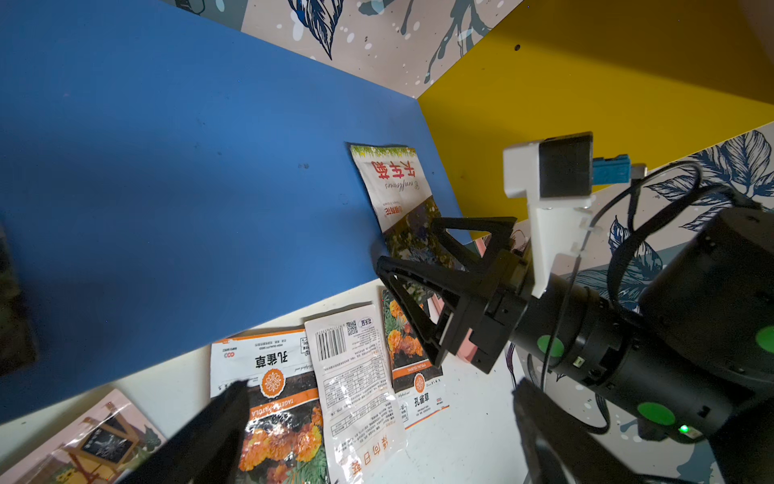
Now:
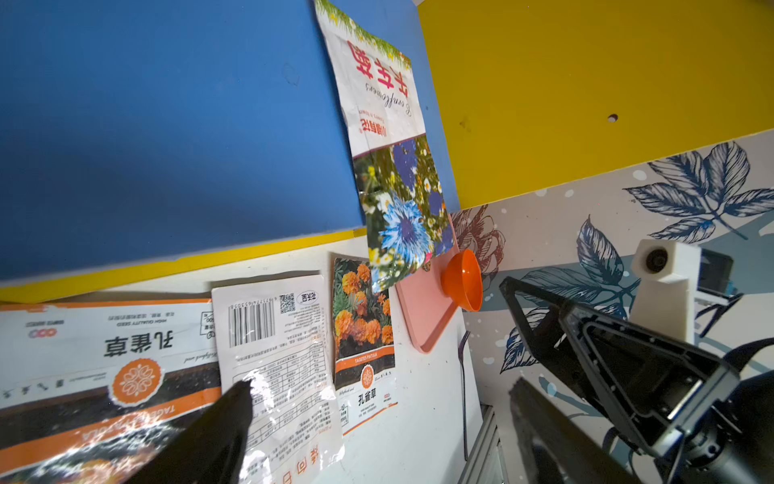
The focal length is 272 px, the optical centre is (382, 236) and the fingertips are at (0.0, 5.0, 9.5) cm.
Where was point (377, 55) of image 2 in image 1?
[391, 158]
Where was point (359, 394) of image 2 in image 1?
[415, 397]
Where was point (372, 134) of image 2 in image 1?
[393, 214]
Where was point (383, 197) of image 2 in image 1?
[404, 252]
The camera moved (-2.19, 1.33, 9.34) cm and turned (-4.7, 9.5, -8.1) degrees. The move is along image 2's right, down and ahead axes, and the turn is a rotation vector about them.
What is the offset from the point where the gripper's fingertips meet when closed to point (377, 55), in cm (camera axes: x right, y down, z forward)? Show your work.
Same point in image 1: (391, 158)
Lens distortion: small
Without the rotation = (391, 158) rotated by (4.7, -9.5, 8.1) degrees = (358, 132)
Parallax in y = 132 − 55 = 77 px
Pixels from centre = 132 − 236 = -104 px
Depth = (focal length × move down − pixels from centre × move ahead) ÷ parallax = (272 × 1.33 − (-104) × 9.34) ÷ 77 = (361.76 − (-971.36)) ÷ 77 = 1333.12 ÷ 77 = 17.3 cm
Right of the camera ≈ -0.3 cm
Down from the camera ≈ -10.8 cm
Offset = (right, down, depth) − fingertips = (-0.3, -10.8, 17.3) − (0.0, 5.0, 9.5) = (-0.3, -15.8, 7.8) cm
Between the fingers? no
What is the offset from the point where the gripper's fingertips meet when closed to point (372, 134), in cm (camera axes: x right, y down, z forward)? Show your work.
Same point in image 1: (393, 214)
Lens distortion: small
Without the rotation = (393, 214) rotated by (4.7, -9.5, 8.1) degrees = (352, 190)
Parallax in y = 190 − 134 = 56 px
Pixels from centre = 190 − 236 = -46 px
Depth = (focal length × move down − pixels from centre × move ahead) ÷ parallax = (272 × 1.33 − (-46) × 9.34) ÷ 56 = (361.76 − (-429.64)) ÷ 56 = 791.4 ÷ 56 = 14.1 cm
Right of the camera ≈ -0.5 cm
Down from the camera ≈ -5.0 cm
Offset = (right, down, depth) − fingertips = (-0.5, -5.0, 14.1) − (0.0, 5.0, 9.5) = (-0.5, -10.0, 4.6) cm
Between the fingers? no
